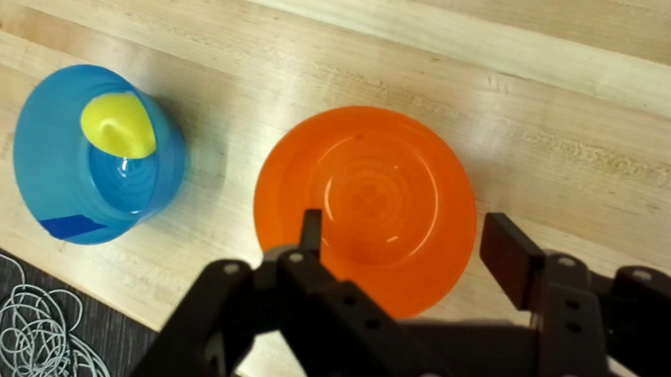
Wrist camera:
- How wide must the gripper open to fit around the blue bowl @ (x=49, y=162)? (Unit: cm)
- 11.7cm
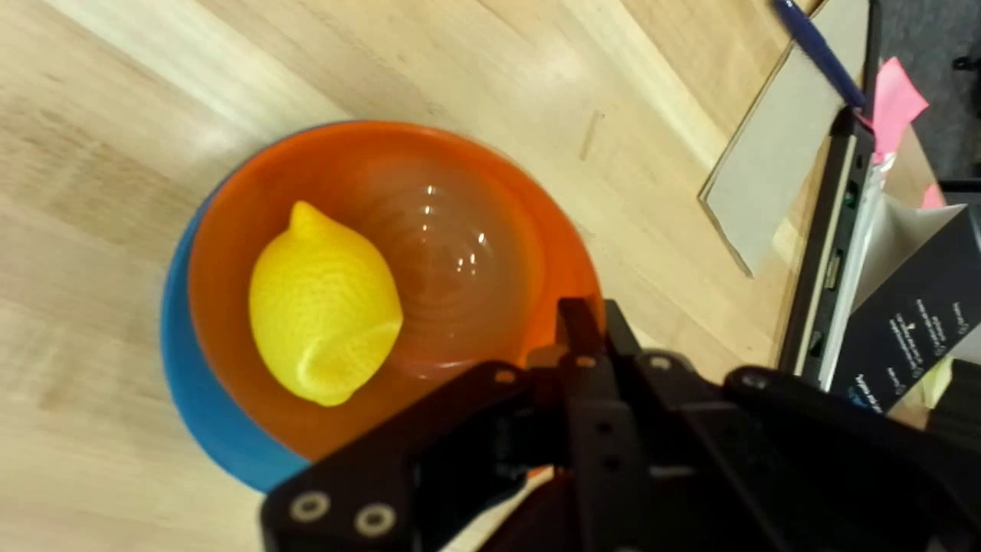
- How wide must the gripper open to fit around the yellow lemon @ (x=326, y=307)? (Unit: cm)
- 4.7cm
